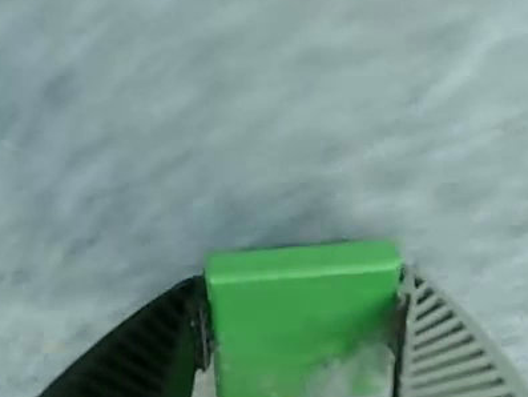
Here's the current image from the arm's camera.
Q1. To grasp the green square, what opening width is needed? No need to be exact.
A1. ~3 centimeters

